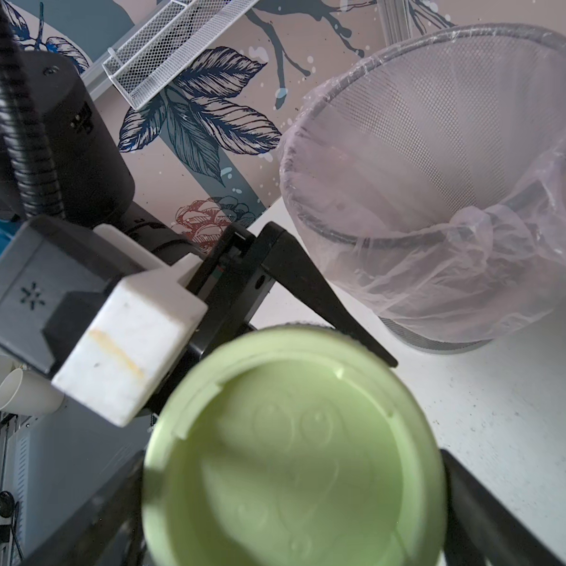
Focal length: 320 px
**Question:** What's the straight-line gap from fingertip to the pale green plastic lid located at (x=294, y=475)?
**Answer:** 0.3 cm

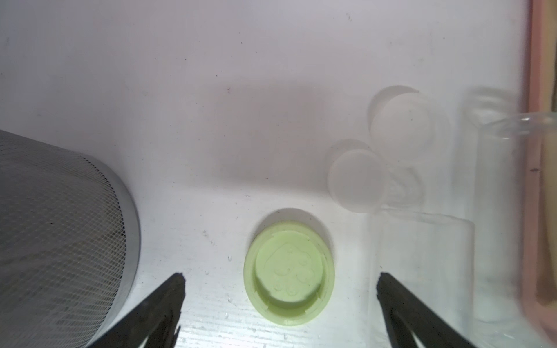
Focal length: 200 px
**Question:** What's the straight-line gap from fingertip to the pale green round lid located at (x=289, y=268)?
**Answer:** 8.9 cm

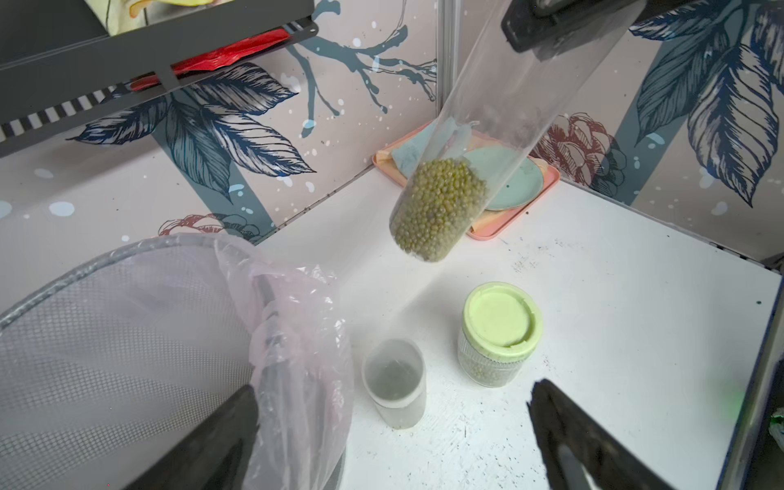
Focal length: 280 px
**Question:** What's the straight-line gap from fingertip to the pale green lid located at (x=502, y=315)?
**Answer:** 23.7 cm

